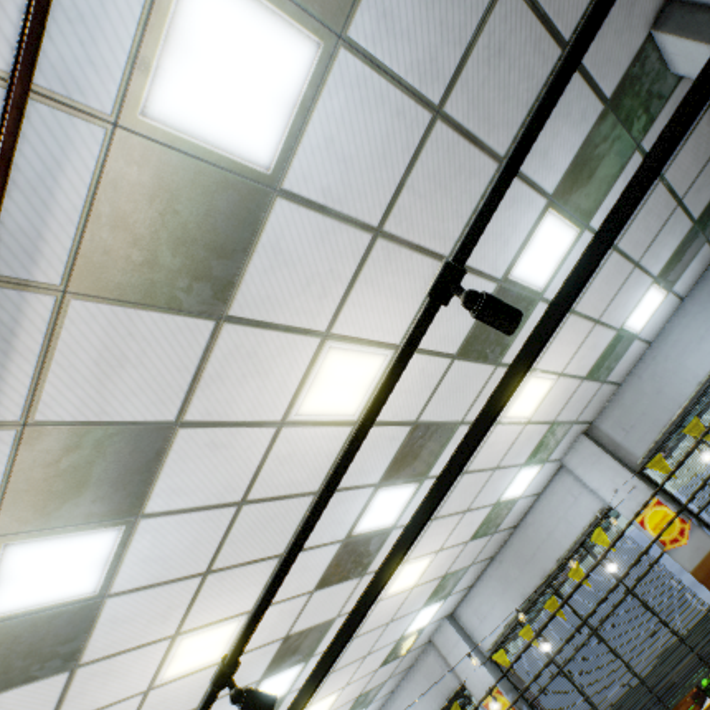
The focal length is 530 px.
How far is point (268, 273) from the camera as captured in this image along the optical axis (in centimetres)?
360

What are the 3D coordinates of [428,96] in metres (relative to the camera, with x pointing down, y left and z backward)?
(-1.67, -0.50, -3.51)

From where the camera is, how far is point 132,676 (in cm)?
539

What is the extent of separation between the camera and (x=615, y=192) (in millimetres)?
5390

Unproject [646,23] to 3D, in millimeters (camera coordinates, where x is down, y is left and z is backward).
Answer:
(-2721, -2419, -4235)

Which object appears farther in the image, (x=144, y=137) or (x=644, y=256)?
(x=644, y=256)

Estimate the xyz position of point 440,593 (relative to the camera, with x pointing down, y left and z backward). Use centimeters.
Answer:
(463, -168, -984)

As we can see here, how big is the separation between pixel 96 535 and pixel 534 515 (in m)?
8.31

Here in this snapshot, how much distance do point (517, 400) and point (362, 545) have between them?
110 inches

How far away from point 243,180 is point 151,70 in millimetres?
683

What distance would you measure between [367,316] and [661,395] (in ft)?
22.3

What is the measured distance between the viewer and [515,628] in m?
10.2

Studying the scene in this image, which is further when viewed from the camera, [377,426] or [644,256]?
[644,256]

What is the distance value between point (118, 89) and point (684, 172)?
20.1ft

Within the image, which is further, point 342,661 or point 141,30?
point 342,661

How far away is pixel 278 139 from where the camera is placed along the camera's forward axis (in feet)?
10.3

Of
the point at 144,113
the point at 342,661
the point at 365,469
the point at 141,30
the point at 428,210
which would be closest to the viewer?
the point at 141,30

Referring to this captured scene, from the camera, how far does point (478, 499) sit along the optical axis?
26.8 ft

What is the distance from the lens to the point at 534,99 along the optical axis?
4.03m

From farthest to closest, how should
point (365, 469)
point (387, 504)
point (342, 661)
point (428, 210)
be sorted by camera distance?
point (342, 661), point (387, 504), point (365, 469), point (428, 210)

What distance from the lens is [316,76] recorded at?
305 cm

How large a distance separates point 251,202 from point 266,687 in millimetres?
7103

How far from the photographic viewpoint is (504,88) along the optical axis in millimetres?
3806
